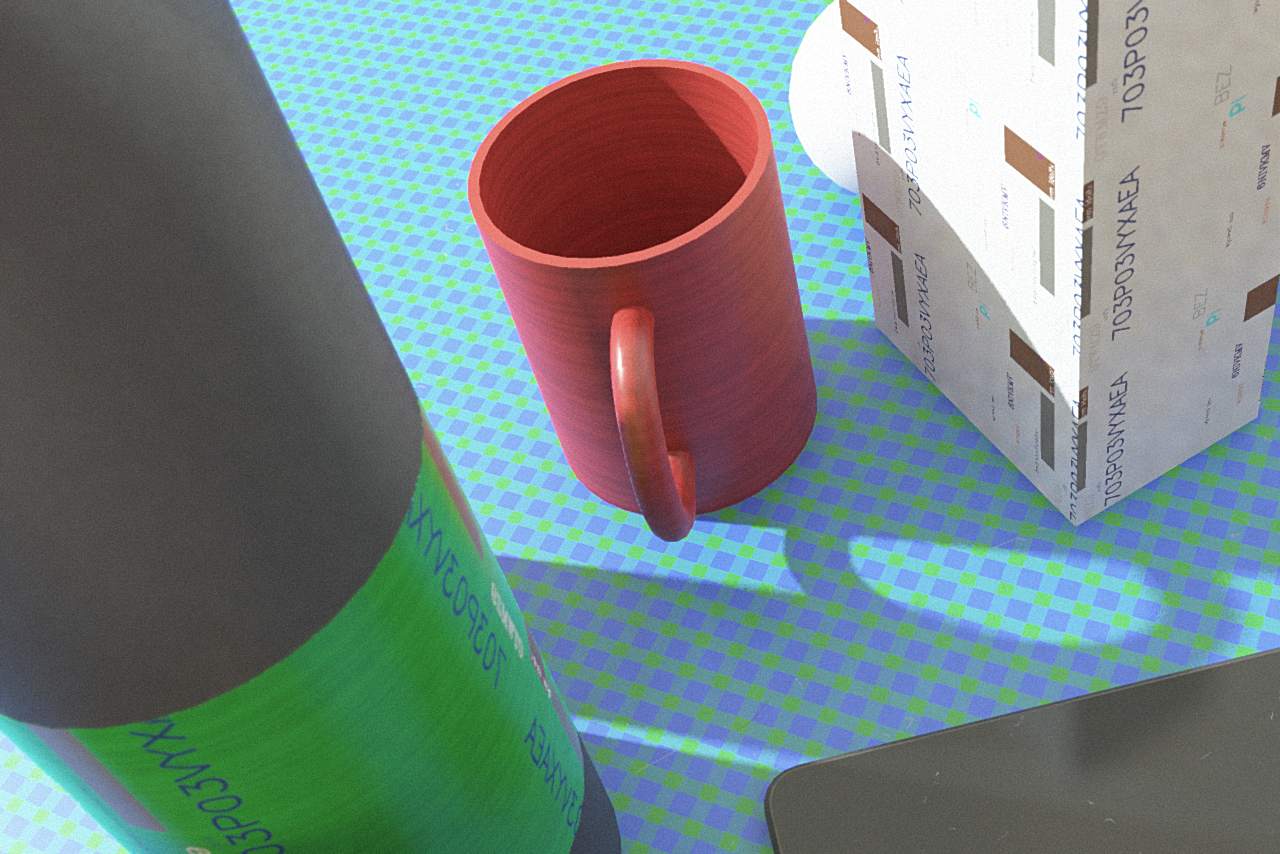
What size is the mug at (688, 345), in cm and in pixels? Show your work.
Actual span ≈ 12.3 cm
Edge pixels: (583, 71), (747, 498)
Span in the image = √((747 - 583)² + (498 - 71)²) = 457 px
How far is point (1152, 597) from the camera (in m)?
0.38
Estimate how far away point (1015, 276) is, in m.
0.36
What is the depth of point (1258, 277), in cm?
36.4
